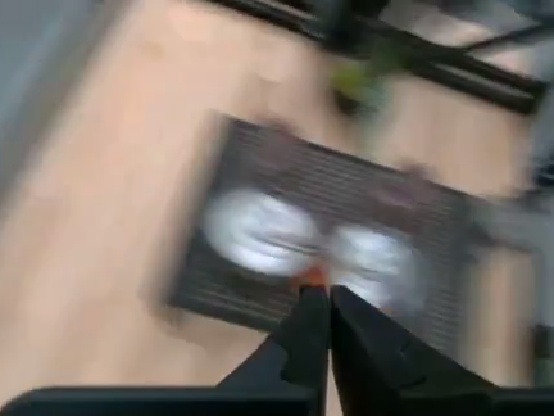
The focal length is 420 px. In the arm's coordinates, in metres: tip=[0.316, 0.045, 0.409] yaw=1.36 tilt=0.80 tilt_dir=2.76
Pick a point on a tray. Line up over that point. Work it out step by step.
Tray: pixel (262, 295)
Where the gripper would land: (239, 402)
Gap right in the image ≈ 0.009 m
Gap up in the image ≈ 0.087 m
Image right, in the arm's axes = (cos(yaw), sin(yaw)) = (cos(1.36), sin(1.36)) = (0.209, 0.978)
Image up, in the arm's axes = (-sin(yaw), cos(yaw)) = (-0.978, 0.209)
Move = gap right * image right + gap up * image up = 0.009 * (0.209, 0.978) + 0.087 * (-0.978, 0.209) = (-0.083, 0.027) m
New position = tip + move = (0.316, 0.045) + (-0.083, 0.027) = (0.233, 0.072) m
Distance to move = sqrt((-0.083)^2 + 0.027^2) = 0.087 m
Lined up before moving (within 0.02 m)? 0.087 >= 0.02, so no
